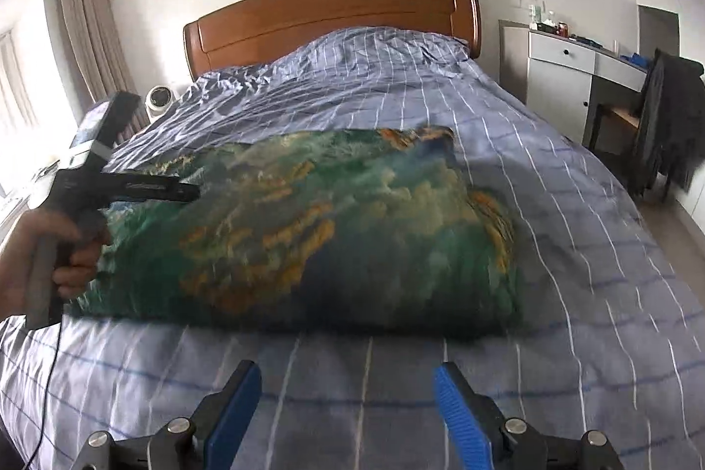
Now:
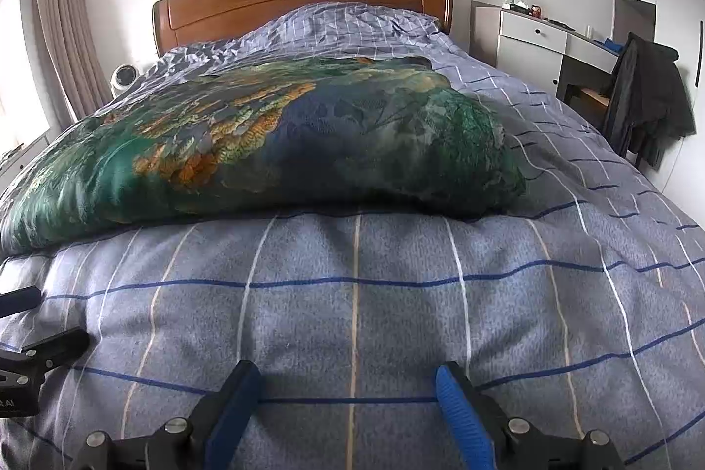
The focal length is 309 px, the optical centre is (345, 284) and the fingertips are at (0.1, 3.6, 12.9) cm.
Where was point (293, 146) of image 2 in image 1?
[315, 297]
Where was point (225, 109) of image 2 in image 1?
[255, 250]
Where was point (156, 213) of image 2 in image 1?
[202, 320]
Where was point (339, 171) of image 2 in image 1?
[355, 314]
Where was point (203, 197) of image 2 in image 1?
[242, 319]
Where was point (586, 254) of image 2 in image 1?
[563, 377]
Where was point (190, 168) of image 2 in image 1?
[231, 300]
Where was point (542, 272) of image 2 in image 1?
[513, 403]
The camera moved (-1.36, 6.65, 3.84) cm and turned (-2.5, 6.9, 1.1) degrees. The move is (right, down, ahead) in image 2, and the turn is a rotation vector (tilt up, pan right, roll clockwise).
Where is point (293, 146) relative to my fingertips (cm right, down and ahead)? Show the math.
Match in image 1: (315, 297)
Lens distortion: too large to triangulate
Depth by eye ≈ 14.0 cm
Right of the camera ≈ -2.6 cm
Down from the camera ≈ -6.8 cm
Offset = (right, down, depth) - fingertips = (-2.6, -6.8, 14.0) - (0.1, 3.6, 12.9) = (-2.7, -10.4, 1.1) cm
Would closing now pinch that exact spot? no
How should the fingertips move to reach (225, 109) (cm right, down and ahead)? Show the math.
Match in image 1: (255, 250)
Lens distortion: too large to triangulate
Depth by eye ≈ 14.6 cm
Right of the camera ≈ -6.9 cm
Down from the camera ≈ -10.0 cm
Offset = (right, down, depth) - fingertips = (-6.9, -10.0, 14.6) - (0.1, 3.6, 12.9) = (-7.0, -13.6, 1.7) cm
Would closing now pinch that exact spot? no
